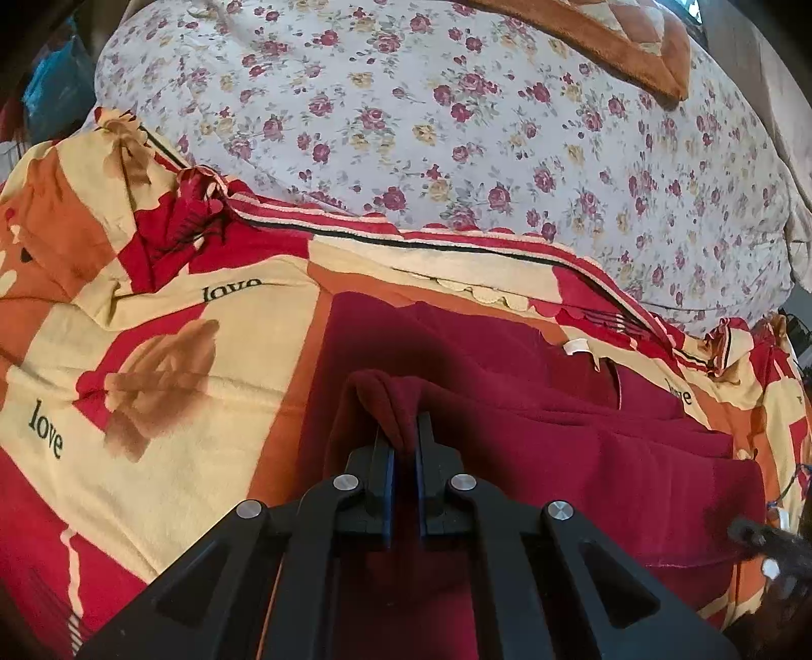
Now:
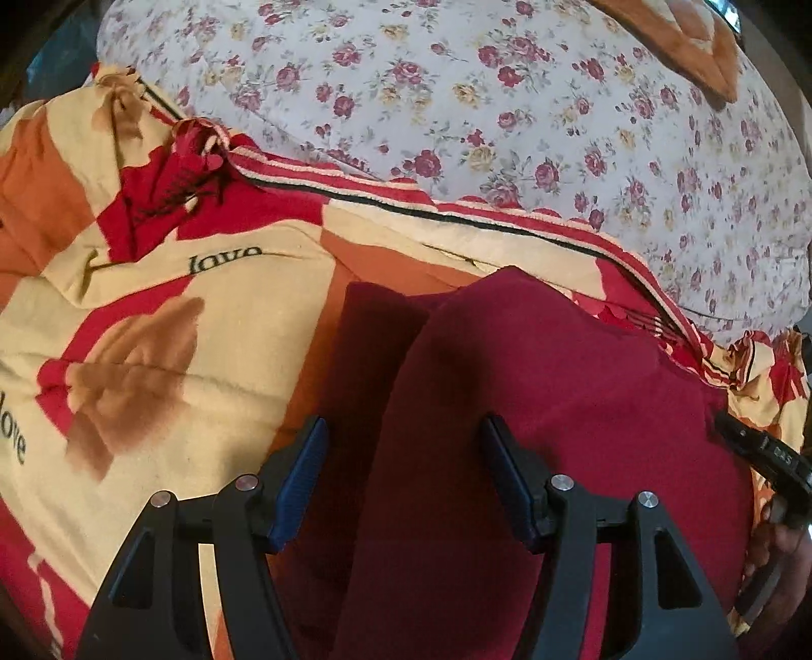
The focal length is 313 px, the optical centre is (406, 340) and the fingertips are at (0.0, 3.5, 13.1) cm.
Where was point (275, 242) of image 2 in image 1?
[271, 274]
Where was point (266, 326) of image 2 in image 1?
[268, 339]
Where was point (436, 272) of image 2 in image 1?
[403, 291]
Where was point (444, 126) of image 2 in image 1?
[406, 164]
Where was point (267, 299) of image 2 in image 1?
[268, 319]
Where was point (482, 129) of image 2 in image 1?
[439, 163]
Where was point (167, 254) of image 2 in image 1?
[182, 285]
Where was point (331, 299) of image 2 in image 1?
[316, 317]
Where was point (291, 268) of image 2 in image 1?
[285, 294]
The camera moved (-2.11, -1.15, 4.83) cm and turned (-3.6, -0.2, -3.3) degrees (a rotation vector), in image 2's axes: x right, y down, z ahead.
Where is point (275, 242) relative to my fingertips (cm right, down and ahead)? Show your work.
Match in image 1: (271, 274)
Lens distortion: too large to triangulate
Estimated depth ≈ 19.2 cm
Right of the camera ≈ -8.9 cm
Down from the camera ≈ -6.7 cm
From the fingertips = (right, down, depth) − fingertips = (-8.9, -6.7, 19.2) − (0.0, 3.5, 13.1) = (-8.9, -10.2, 6.1) cm
Is that point where the fingertips would close? no
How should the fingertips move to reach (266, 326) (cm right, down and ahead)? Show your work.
Match in image 1: (268, 339)
Lens distortion: small
With the camera's turn undone = (268, 339) rotated by (3.6, 0.2, 3.3) degrees = (270, 311)
Parallax in y = 311 − 326 = -15 px
Pixels from centre = 311 − 340 = -29 px
Depth = (focal length × move down − pixels from centre × move ahead) / parallax = (313 × (-1.15) − (-29) × 4.83) / (-15) = (-359.95 − (-140.07)) / (-15) = -219.88 / (-15) = 14.7 cm
Right of the camera ≈ -7.1 cm
Down from the camera ≈ -0.7 cm
From the fingertips = (right, down, depth) − fingertips = (-7.1, -0.7, 14.7) − (0.0, 3.5, 13.1) = (-7.1, -4.2, 1.6) cm
Is that point where the fingertips would close? no
